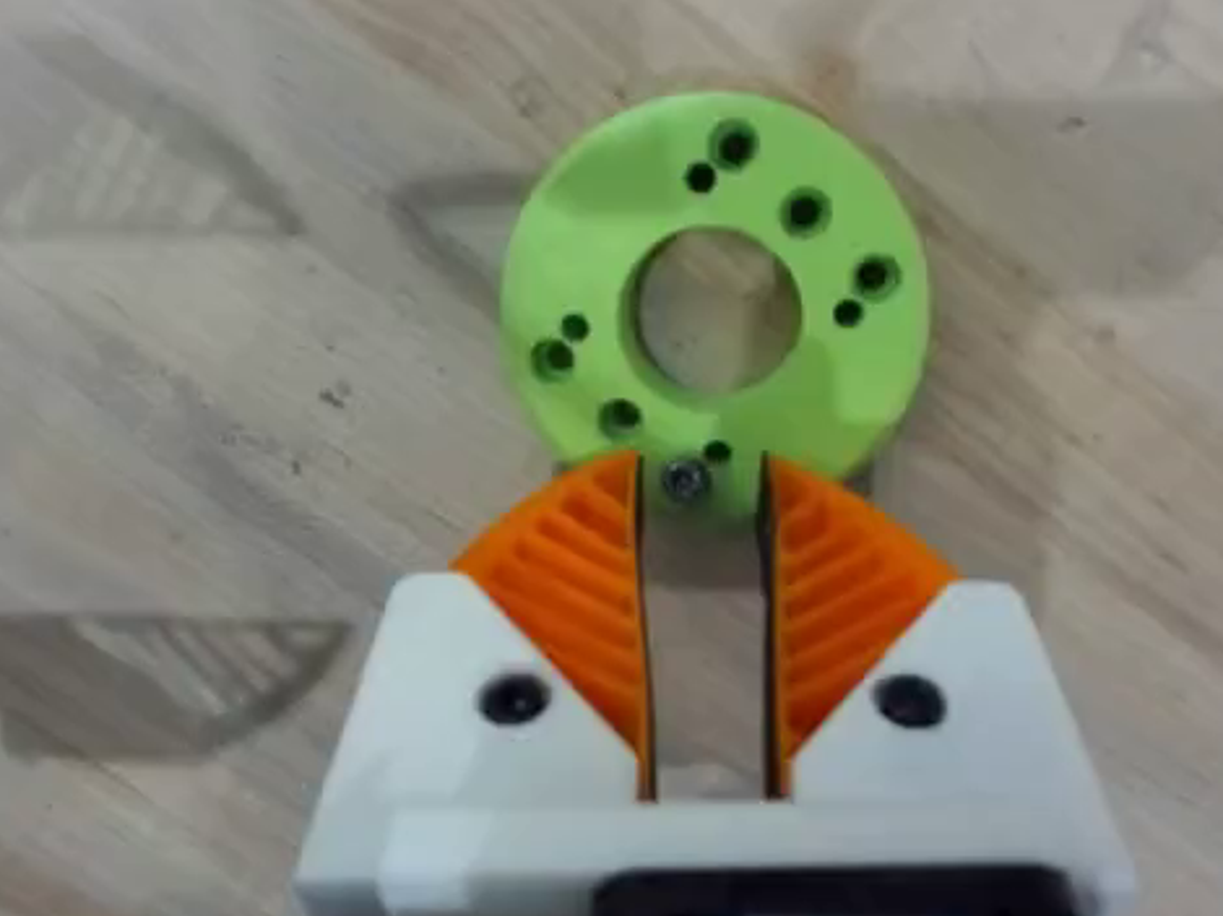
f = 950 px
A gripper closing on the lime-green disc at x=703, y=160 needs an opening of about 8.6 cm.
